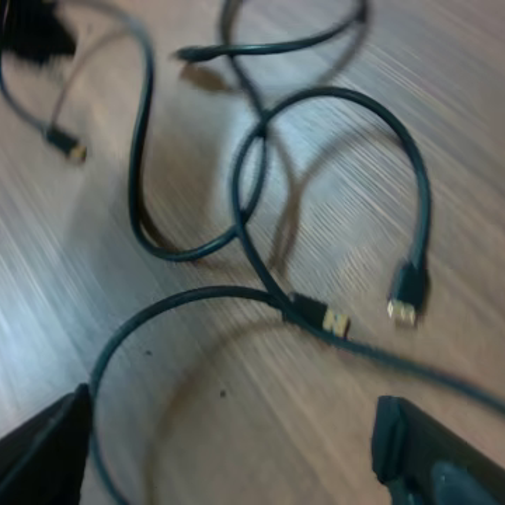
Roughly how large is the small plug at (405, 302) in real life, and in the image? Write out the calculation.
Real size: about 2.9 cm
Opposite edges: (399, 324), (416, 266)
Size in the image = sqrt((416 - 399)^2 + (324 - 266)^2) = 60 px
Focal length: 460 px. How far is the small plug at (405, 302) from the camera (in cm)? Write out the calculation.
Depth = focal length * real size / size in the image = 460 * 2.9 / 60 = 22.2 cm
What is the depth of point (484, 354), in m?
0.20
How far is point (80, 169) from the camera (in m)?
0.31
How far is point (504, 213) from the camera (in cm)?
21.9
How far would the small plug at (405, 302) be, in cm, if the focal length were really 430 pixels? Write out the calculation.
Depth = focal length * real size / size in the image = 430 * 2.9 / 60 = 20.8 cm
